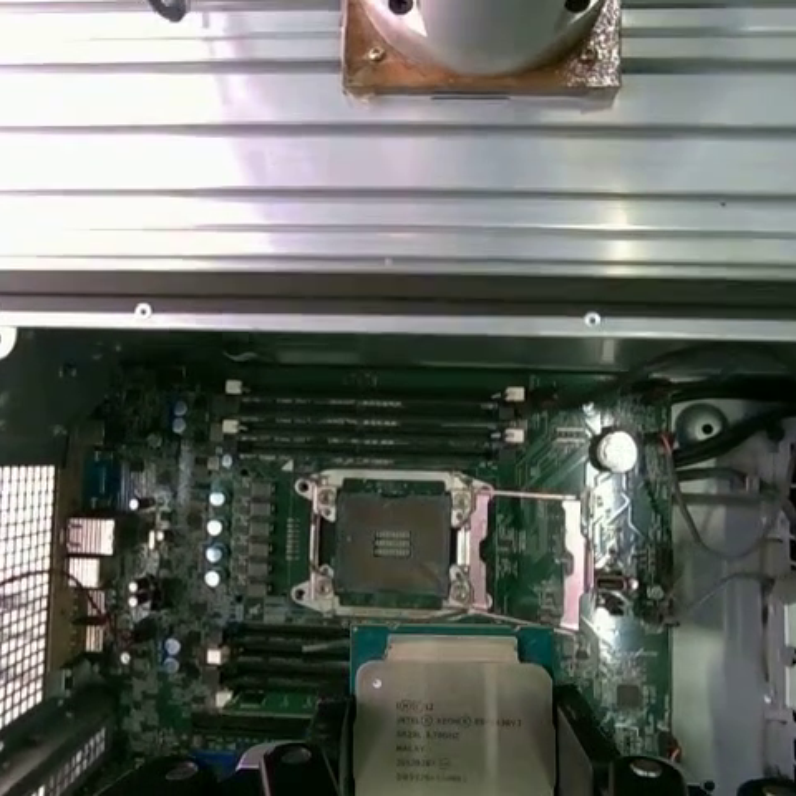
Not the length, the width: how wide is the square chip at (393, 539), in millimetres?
~58 millimetres
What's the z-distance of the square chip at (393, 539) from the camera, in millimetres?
~338 millimetres
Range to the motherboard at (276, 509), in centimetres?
~34 centimetres
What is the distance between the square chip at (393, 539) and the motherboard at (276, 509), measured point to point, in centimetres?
~6 centimetres
